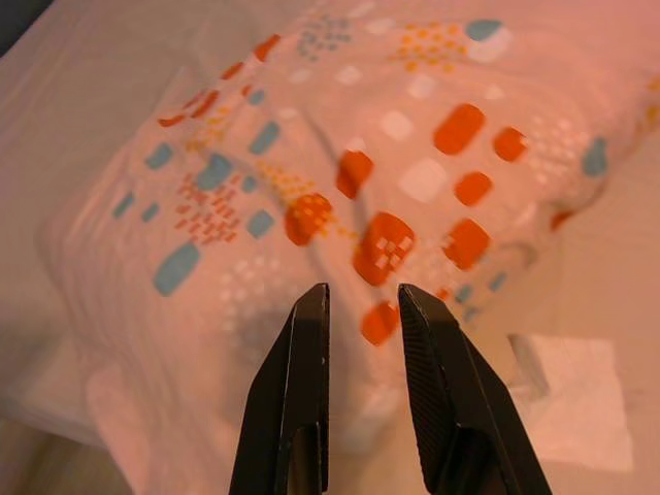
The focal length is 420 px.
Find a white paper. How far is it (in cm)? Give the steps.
Pixel: (572, 396)
Endpoints: (569, 337), (571, 464)
Apparent size = √((571 − 569)² + (464 − 337)²) = 127 px
Real size ≈ 9.2 cm
Distance = focal length × real size ÷ apparent size = 420 × 9.2 ÷ 127 = 30.4 cm
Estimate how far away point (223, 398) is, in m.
0.253
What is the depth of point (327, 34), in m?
0.339
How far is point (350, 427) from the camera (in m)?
0.243
